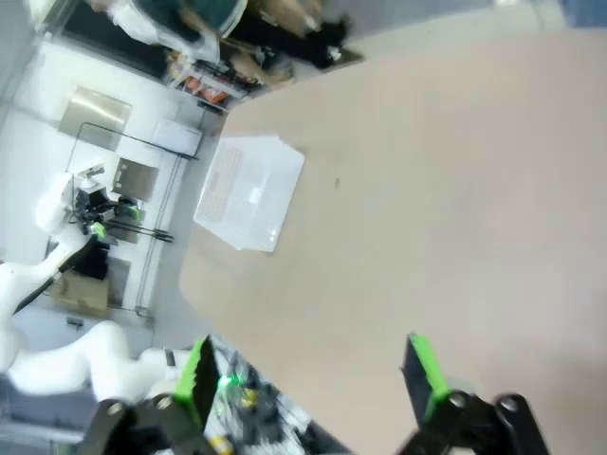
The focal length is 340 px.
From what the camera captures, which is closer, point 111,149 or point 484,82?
point 484,82

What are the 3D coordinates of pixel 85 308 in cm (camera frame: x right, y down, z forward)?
(-238.5, 76.8, 311.9)

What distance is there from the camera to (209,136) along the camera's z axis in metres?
3.500

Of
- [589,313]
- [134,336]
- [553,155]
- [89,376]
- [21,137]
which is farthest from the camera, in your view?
[134,336]

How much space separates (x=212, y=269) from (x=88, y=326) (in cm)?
315.8

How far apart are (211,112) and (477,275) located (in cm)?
381.8

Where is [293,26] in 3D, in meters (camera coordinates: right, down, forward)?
(-0.099, -1.502, 2.130)

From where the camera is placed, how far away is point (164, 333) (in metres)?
3.335

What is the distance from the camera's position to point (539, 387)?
0.254m

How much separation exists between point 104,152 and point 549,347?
12.916 feet

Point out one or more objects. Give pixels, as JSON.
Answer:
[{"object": "basket", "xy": [248, 193]}]

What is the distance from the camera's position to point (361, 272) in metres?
0.465

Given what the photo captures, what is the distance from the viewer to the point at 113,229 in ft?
11.130

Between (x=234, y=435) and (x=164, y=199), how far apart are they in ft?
11.151

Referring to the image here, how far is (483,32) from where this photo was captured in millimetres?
1302

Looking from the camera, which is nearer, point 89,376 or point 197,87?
point 89,376

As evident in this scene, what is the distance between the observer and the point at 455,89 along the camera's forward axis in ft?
1.343

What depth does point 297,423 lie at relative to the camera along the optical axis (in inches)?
26.55
